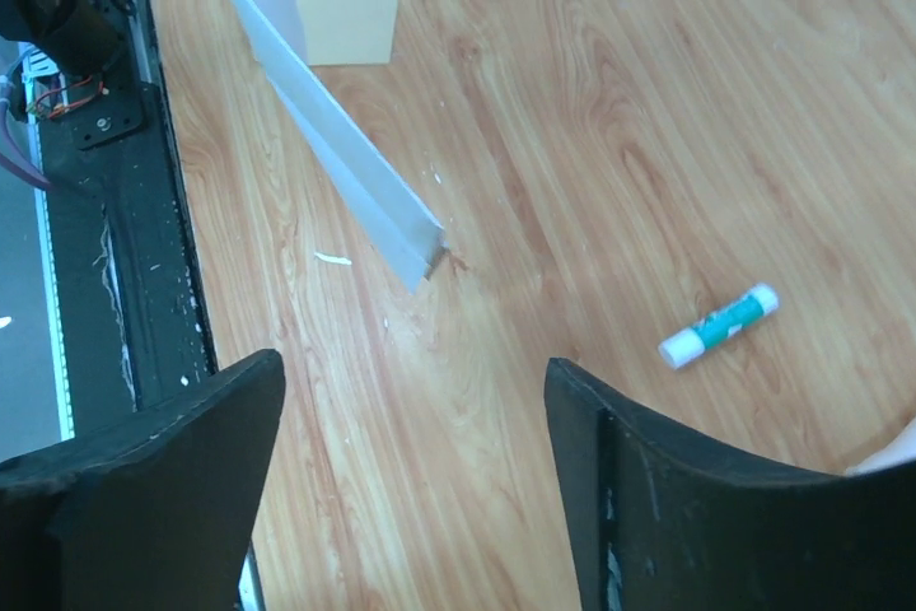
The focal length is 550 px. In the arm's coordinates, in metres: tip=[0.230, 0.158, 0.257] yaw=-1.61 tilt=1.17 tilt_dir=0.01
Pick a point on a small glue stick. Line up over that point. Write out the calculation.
Small glue stick: pixel (714, 330)
Going straight down, the gripper lands at: (467, 428)
Error right in the image ≈ 0.166 m
Error up in the image ≈ 0.062 m
Image right, in the arm's axes = (cos(yaw), sin(yaw)) = (cos(-1.61), sin(-1.61)) = (-0.039, -0.999)
Image up, in the arm's axes = (-sin(yaw), cos(yaw)) = (0.999, -0.039)
Move = error right × image right + error up × image up = 0.166 × (-0.039, -0.999) + 0.062 × (0.999, -0.039) = (0.055, -0.168) m
Target = tip + move = (0.230, 0.158) + (0.055, -0.168) = (0.285, -0.010) m
Length of the move = √(0.055² + (-0.168)²) = 0.177 m
Lined up before moving (within 0.02 m)? 0.177 ≥ 0.02, so no
